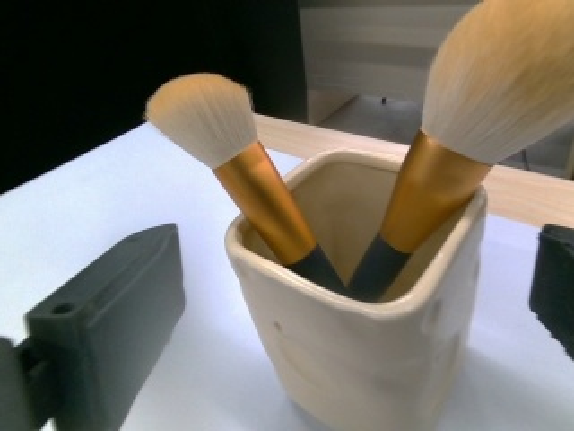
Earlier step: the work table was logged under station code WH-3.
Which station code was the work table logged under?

Station code WH-3

distance camera the cup at (365, 331)

It's 11.1 cm away.

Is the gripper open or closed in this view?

The gripper is open.

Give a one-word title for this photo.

Brushes

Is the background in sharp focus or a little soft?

A little soft

